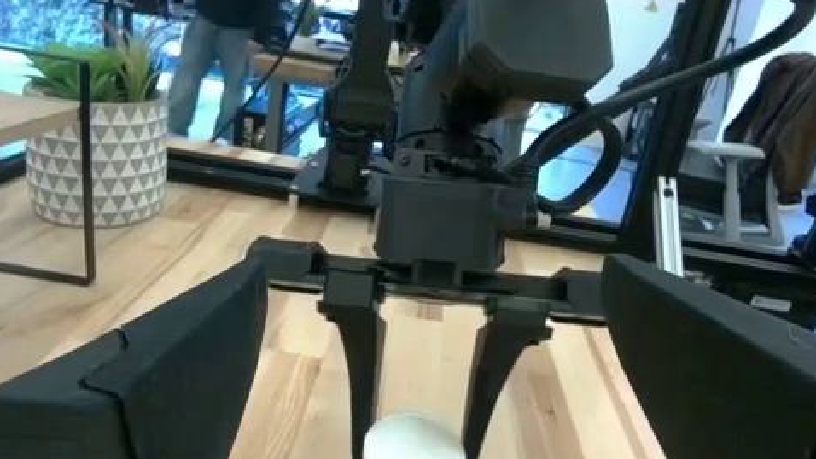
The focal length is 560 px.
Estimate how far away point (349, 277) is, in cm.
25.6
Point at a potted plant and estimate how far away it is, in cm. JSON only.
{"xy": [128, 101], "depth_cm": 53.1}
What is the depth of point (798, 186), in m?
1.97
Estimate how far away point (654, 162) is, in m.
0.64
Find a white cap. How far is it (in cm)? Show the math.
Location: (413, 453)
Endpoints: (364, 450), (463, 450)
Span in pixels = 463 − 364 = 99 px
Actual span ≈ 4.4 cm
Depth = focal length × actual span / span in pixels = 560 × 4.4 / 99 = 24.9 cm
